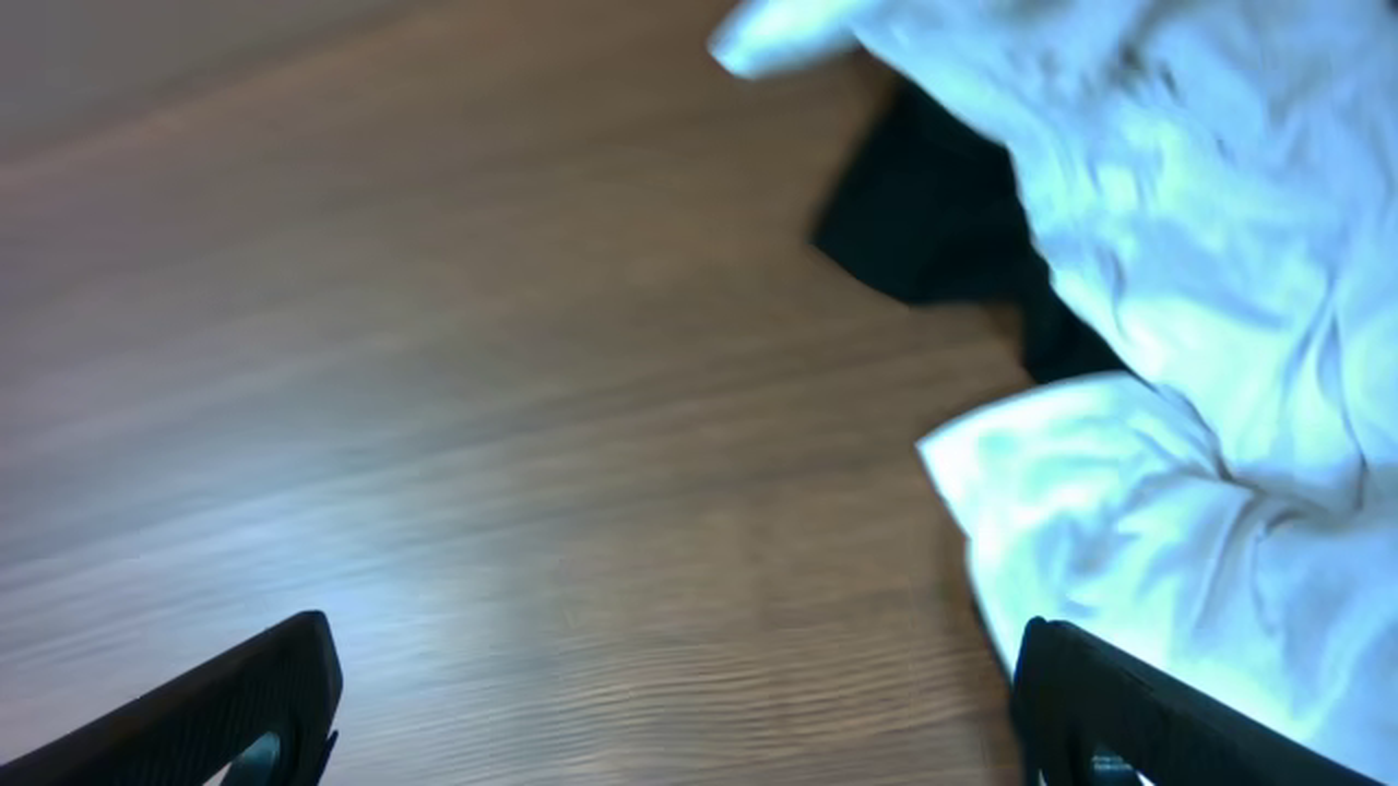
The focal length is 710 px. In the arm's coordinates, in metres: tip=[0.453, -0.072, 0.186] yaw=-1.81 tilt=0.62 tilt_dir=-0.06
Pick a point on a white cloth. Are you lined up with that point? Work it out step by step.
White cloth: pixel (1171, 503)
Going straight down, the gripper lands at: (757, 563)
Error right in the image ~ 0.146 m
Error up in the image ~ 0.023 m
Image right, in the arm's axes = (cos(yaw), sin(yaw)) = (cos(-1.81), sin(-1.81)) = (-0.237, -0.972)
Image up, in the arm's axes = (-sin(yaw), cos(yaw)) = (0.972, -0.237)
Move = error right * image right + error up * image up = 0.146 * (-0.237, -0.972) + 0.023 * (0.972, -0.237) = (-0.012, -0.147) m
Target = tip + move = (0.453, -0.072) + (-0.012, -0.147) = (0.441, -0.219) m
Distance to move = sqrt((-0.012)**2 + (-0.147)**2) = 0.147 m
Lined up (within 0.02 m)? 0.147 >= 0.02, so no
